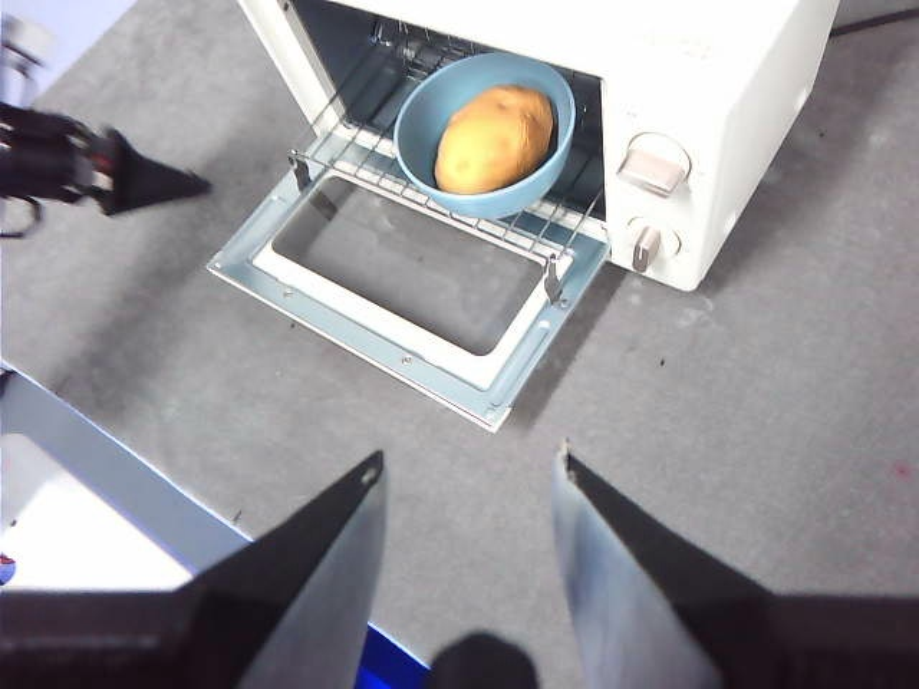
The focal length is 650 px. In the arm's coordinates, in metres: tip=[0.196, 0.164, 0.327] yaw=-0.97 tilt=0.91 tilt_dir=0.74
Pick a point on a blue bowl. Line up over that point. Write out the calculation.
Blue bowl: at (418, 127)
Going straight down, the gripper lands at: (548, 638)
Offset right in the image ≈ -0.067 m
Offset up in the image ≈ 0.309 m
Image right, in the arm's axes = (cos(yaw), sin(yaw)) = (cos(-0.97), sin(-0.97)) = (0.565, -0.825)
Image up, in the arm's axes = (-sin(yaw), cos(yaw)) = (0.825, 0.565)
Move = offset right × image right + offset up × image up = -0.067 × (0.565, -0.825) + 0.309 × (0.825, 0.565) = (0.217, 0.230) m
Goal = tip + move = (0.196, 0.164) + (0.217, 0.230) = (0.413, 0.394) m
Length of the move = √(0.217² + 0.230²) = 0.316 m
Lined up to begin with (within 0.02 m)? 0.316 ≥ 0.02, so no
